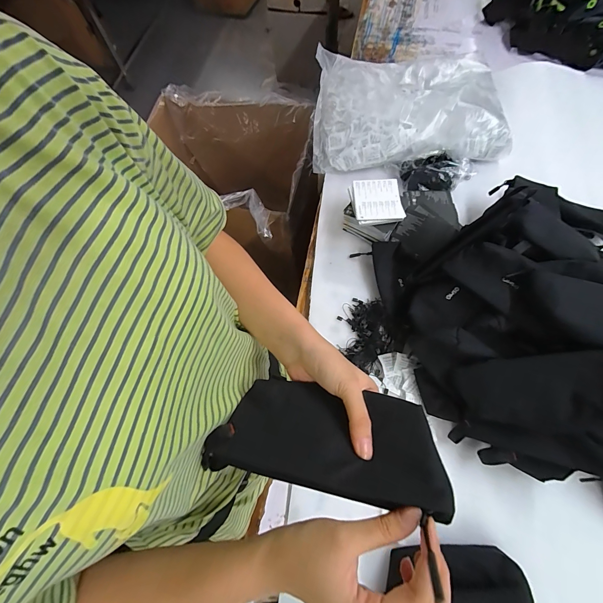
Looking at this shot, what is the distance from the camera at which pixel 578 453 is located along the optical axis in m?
0.397

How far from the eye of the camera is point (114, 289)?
7.65 inches

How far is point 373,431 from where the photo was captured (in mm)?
262

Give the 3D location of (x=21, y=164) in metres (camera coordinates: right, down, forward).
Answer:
(-0.148, -0.072, 0.160)

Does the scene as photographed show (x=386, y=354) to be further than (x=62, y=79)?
Yes

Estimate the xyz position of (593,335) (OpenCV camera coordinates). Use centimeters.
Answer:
(39.8, 4.6, 41.4)

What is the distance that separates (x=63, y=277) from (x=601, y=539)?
74.0 cm

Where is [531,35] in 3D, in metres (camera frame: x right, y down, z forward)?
(0.718, -0.830, 0.947)

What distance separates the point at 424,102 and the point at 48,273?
0.805 m

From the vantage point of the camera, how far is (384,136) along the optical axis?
0.696 meters

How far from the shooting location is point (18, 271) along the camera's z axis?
0.163 m

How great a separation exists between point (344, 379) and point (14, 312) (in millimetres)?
231

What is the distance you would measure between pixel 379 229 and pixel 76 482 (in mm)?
574

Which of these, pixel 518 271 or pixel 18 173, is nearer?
pixel 18 173

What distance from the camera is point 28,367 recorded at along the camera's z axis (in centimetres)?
16.7

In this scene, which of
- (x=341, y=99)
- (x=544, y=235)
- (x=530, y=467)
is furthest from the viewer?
(x=341, y=99)

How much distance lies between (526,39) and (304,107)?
0.728 m

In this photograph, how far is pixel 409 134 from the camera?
0.698 m

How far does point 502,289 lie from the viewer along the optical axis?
490mm

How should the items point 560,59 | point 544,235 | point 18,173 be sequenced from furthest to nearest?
point 560,59 > point 544,235 > point 18,173

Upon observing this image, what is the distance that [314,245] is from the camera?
67.3 cm

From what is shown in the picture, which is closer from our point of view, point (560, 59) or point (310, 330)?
point (310, 330)

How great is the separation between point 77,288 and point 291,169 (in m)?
1.287
